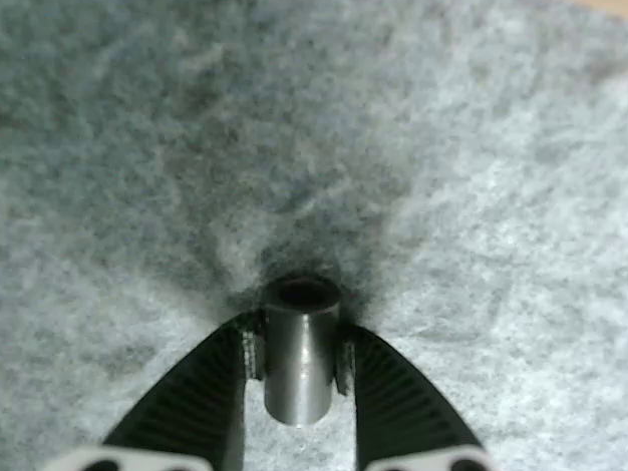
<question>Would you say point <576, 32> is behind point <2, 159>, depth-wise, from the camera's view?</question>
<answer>no</answer>
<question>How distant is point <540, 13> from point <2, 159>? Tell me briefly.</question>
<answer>Looks like 14.5 centimetres.</answer>
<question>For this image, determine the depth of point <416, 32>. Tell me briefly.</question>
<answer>Roughly 10.8 centimetres from the viewpoint.</answer>
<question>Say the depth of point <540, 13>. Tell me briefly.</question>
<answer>Close to 10.4 centimetres.</answer>
